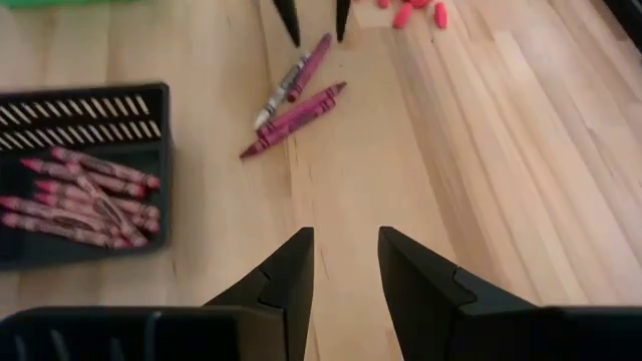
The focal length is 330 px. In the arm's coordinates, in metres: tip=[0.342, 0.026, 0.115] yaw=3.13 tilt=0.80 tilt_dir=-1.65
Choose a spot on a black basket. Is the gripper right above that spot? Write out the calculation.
Black basket: pixel (107, 121)
Spot straight below the gripper: (322, 285)
Offset right in the image ~ -0.154 m
Offset up in the image ~ 0.105 m
Image right, in the arm's axes = (cos(yaw), sin(yaw)) = (cos(3.13), sin(3.13)) = (-1.000, 0.012)
Image up, in the arm's axes = (-sin(yaw), cos(yaw)) = (-0.012, -1.000)
Move = offset right * image right + offset up * image up = -0.154 * (-1.000, 0.012) + 0.105 * (-0.012, -1.000) = (0.153, -0.107) m
Goal = tip + move = (0.342, 0.026) + (0.153, -0.107) = (0.495, -0.081) m
Length of the move = sqrt(0.153**2 + (-0.107)**2) = 0.187 m
Lined up (within 0.02 m)? 0.187 >= 0.02, so no
